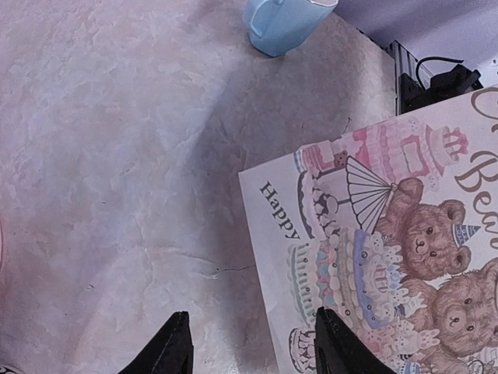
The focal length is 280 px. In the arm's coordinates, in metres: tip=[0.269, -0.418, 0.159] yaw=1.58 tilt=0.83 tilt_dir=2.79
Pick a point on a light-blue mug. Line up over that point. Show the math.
Light-blue mug: pixel (284, 23)
Going straight down, the gripper lands at: (192, 293)
Gap right in the image ~ 0.076 m
Gap up in the image ~ 0.276 m
Image right, in the arm's axes = (cos(yaw), sin(yaw)) = (cos(1.58), sin(1.58)) = (-0.009, 1.000)
Image up, in the arm's axes = (-sin(yaw), cos(yaw)) = (-1.000, -0.009)
Move = gap right * image right + gap up * image up = 0.076 * (-0.009, 1.000) + 0.276 * (-1.000, -0.009) = (-0.277, 0.074) m
New position = tip + move = (0.269, -0.418) + (-0.277, 0.074) = (-0.008, -0.344) m
Length of the move = sqrt((-0.277)**2 + 0.074**2) = 0.287 m
Already lined up (within 0.02 m)? 0.287 >= 0.02, so no
